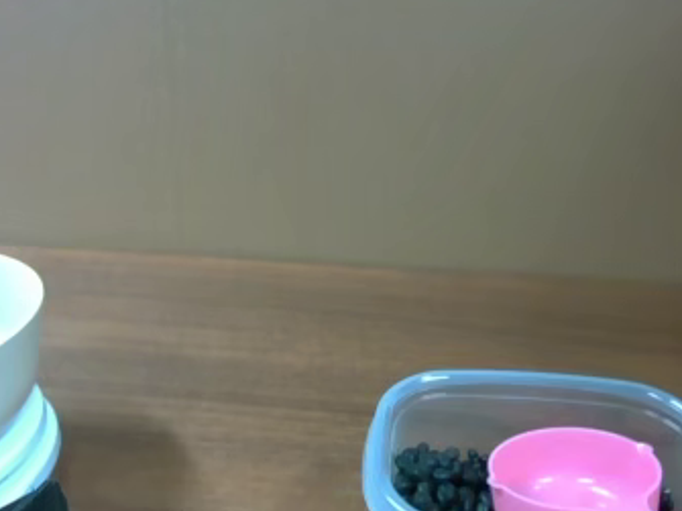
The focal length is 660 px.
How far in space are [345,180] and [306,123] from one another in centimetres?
6.2

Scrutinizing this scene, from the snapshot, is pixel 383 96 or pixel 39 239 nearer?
pixel 383 96

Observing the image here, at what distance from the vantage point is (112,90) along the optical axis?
61.0 cm

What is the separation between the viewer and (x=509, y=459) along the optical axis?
300 millimetres

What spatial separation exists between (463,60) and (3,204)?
45.8 cm

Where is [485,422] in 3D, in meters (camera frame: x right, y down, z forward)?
(0.075, 0.087, 0.334)

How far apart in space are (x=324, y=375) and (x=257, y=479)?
0.368ft

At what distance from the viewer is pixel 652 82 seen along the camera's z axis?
554 mm

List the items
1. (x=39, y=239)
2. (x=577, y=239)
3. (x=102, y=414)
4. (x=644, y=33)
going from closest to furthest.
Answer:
(x=102, y=414) < (x=644, y=33) < (x=577, y=239) < (x=39, y=239)

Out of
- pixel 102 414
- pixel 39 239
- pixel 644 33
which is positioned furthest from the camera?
pixel 39 239

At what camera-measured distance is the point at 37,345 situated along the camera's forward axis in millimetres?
341

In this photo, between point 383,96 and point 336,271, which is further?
point 336,271

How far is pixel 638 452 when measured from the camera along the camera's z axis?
0.288m

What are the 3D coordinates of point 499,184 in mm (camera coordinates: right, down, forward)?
(147, -65, 602)

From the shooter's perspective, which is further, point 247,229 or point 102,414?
point 247,229

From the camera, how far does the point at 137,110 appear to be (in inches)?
24.21

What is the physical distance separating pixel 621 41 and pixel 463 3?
0.138 m

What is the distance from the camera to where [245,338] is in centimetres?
51.0

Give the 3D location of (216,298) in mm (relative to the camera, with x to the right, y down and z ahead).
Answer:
(-104, 37, 572)

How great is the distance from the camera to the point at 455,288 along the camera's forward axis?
595 millimetres

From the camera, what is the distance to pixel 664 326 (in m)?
0.535

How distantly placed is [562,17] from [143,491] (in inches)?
18.65

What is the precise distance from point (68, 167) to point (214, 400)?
321mm
